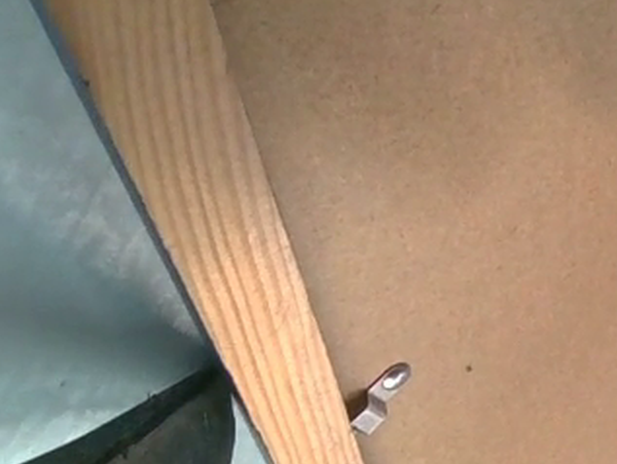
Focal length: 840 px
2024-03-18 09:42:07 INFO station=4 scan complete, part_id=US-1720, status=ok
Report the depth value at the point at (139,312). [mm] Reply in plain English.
The point at (139,312) sits 136 mm from the camera.
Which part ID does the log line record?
The log line records part ID US-1720.
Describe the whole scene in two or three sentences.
A strip of light wood with visible grain runs diagonally down the picture, with a plain brown board to its right. A small metal clip sticks out from beside the wood near the bottom. On the left is a smooth grey-blue surface, with a dark shape in the lower corner.
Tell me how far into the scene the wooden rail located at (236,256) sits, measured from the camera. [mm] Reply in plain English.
In this image, the depth of the wooden rail located at (236,256) is roughly 129 mm.
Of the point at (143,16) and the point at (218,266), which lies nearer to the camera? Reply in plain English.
Between the point at (143,16) and the point at (218,266), the one that comes first in depth is the point at (143,16).
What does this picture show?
It shows a close view of a wooden strip against a brown board, with a small metal clip beside it and a grey-blue surface on the left.
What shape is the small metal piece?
It is a bent, stepped strip with a rounded end.
